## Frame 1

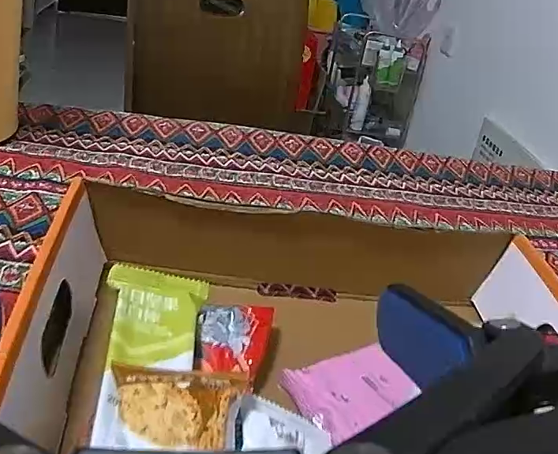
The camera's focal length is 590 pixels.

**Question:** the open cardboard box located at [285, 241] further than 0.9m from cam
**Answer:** no

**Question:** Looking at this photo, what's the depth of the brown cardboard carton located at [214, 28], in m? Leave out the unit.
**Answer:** 1.131

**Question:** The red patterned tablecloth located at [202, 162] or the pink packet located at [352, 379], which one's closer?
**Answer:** pink packet

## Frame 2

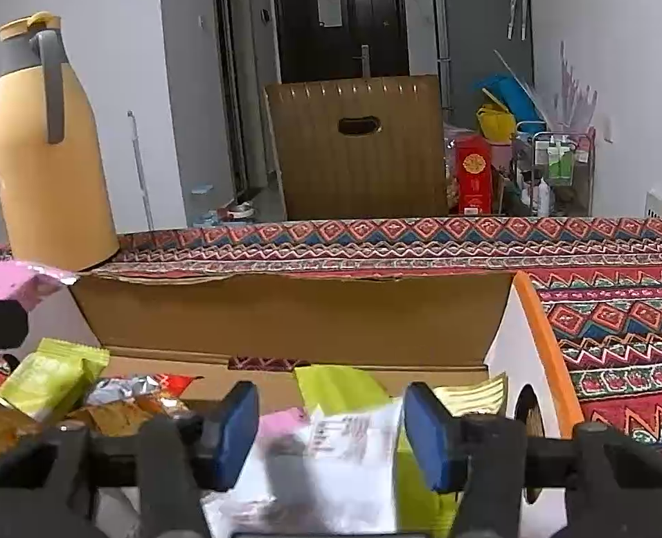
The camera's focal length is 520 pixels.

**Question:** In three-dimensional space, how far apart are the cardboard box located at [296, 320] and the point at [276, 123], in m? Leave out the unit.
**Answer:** 0.847

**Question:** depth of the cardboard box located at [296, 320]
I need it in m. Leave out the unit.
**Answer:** 0.330

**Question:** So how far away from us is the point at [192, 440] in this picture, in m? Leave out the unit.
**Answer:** 0.095

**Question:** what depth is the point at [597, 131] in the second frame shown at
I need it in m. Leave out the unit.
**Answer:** 1.722

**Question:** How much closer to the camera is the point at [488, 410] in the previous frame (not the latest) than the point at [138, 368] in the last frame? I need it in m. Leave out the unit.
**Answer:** 0.271

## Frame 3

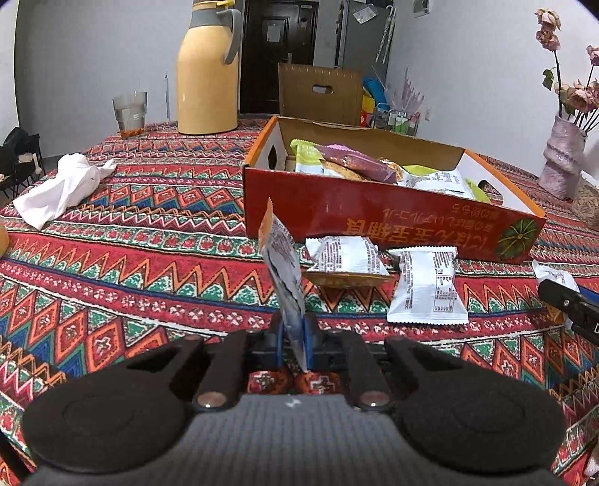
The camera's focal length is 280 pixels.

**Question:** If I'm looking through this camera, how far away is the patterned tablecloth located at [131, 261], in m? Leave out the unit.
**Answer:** 0.216

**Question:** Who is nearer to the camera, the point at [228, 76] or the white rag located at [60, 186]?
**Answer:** white rag located at [60, 186]

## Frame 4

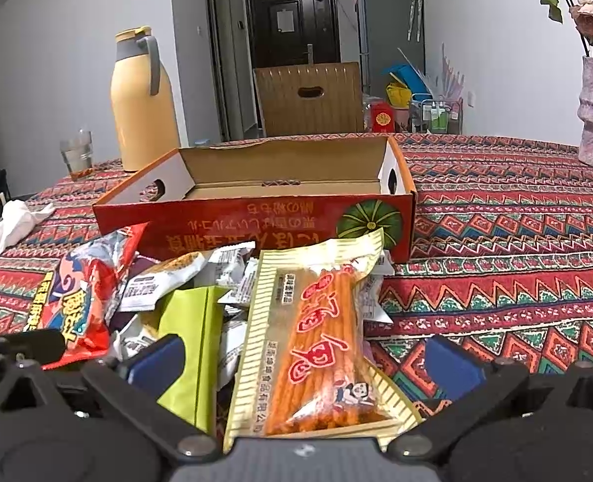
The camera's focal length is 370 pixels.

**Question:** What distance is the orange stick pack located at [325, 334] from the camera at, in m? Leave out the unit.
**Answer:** 0.194

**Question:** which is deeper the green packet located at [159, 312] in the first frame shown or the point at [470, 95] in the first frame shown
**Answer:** point at [470, 95] in the first frame shown

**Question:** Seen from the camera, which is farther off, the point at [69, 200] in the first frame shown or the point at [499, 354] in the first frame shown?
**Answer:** point at [69, 200] in the first frame shown

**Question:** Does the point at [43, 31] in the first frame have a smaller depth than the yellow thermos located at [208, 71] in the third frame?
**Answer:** no

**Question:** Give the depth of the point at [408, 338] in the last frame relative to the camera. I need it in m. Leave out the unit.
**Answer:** 0.247

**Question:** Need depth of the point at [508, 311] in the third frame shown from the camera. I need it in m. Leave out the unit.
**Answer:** 0.198

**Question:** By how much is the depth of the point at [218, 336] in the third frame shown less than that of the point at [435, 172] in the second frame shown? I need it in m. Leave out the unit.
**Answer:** 0.969

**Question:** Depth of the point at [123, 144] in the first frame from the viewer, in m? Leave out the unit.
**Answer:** 0.600

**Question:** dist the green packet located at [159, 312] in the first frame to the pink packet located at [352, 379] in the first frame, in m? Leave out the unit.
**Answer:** 0.118

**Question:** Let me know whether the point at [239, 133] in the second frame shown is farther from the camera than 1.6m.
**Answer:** yes

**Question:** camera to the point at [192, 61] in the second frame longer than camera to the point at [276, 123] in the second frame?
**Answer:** yes

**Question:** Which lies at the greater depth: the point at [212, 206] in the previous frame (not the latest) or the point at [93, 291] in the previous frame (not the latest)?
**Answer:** point at [212, 206] in the previous frame (not the latest)

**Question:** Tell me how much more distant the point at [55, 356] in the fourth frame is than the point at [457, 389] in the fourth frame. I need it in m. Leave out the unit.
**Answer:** 0.051

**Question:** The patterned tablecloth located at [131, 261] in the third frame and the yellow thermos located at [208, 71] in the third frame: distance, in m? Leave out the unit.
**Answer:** 0.450

